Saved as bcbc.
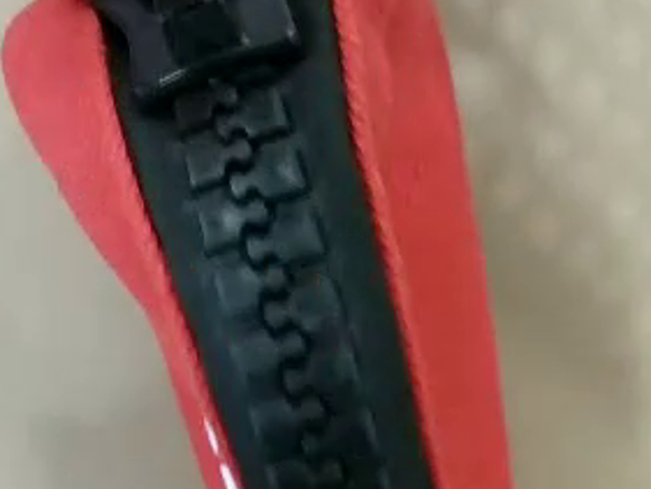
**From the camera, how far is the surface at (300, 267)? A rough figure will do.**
4 in

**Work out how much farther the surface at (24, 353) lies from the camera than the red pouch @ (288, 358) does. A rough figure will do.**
4 in

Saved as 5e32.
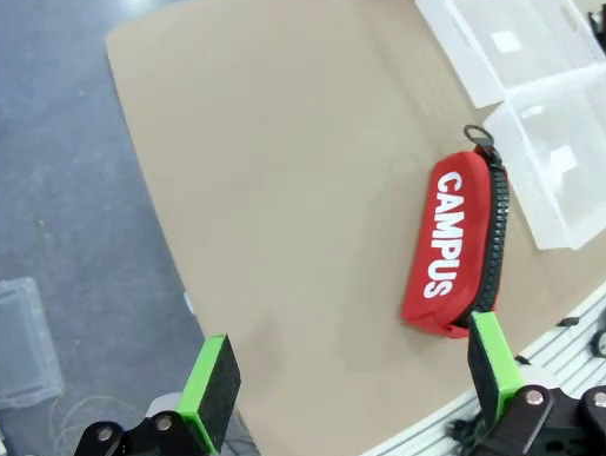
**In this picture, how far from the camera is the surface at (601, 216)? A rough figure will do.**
21 in

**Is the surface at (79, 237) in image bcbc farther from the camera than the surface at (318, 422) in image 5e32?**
nope

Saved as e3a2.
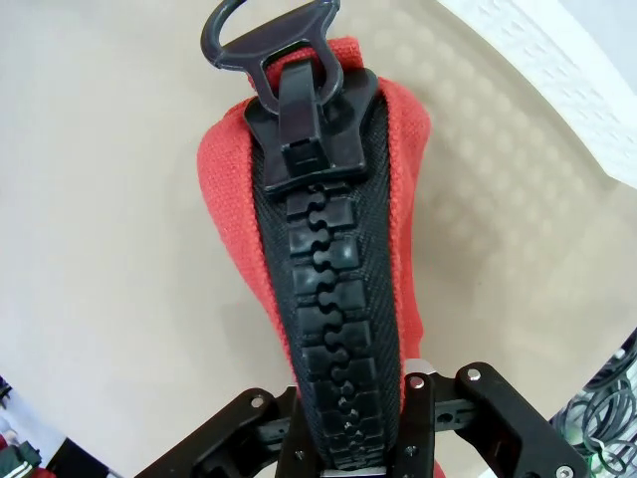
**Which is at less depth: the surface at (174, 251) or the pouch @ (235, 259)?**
the pouch @ (235, 259)

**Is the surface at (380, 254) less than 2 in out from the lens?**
nope

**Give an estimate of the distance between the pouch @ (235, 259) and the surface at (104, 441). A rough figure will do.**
11 in

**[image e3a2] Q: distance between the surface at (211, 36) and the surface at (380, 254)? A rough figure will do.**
3 in

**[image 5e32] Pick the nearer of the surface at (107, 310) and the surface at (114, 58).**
the surface at (114, 58)

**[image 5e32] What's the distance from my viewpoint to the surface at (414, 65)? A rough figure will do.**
21 in

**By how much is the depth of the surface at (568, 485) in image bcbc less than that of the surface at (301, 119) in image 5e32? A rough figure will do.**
11 in

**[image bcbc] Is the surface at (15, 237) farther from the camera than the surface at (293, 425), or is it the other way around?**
the surface at (15, 237)

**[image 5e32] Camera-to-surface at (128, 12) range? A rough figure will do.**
57 in

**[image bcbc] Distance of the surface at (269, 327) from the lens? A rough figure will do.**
4 in

